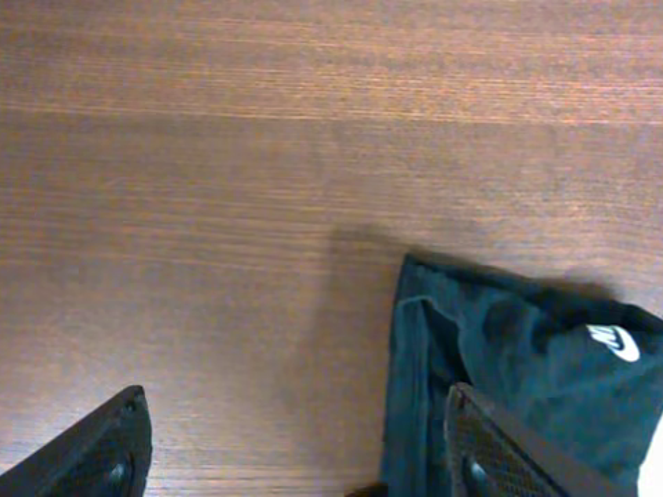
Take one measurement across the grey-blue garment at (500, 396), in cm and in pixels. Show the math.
Real size ≈ 16.8 cm
Edges: (389, 373), (654, 428)
Size in pixels = sqrt((654 - 389)^2 + (428 - 373)^2) = 271 px
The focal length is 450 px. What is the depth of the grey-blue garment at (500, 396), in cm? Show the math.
Depth = focal length * real size / size in pixels = 450 * 16.8 / 271 = 27.9 cm
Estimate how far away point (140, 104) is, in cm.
30.6
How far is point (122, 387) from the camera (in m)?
0.313
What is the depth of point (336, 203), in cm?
30.4
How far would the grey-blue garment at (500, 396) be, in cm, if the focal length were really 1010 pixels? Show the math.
Depth = focal length * real size / size in pixels = 1010 * 16.8 / 271 = 62.6 cm
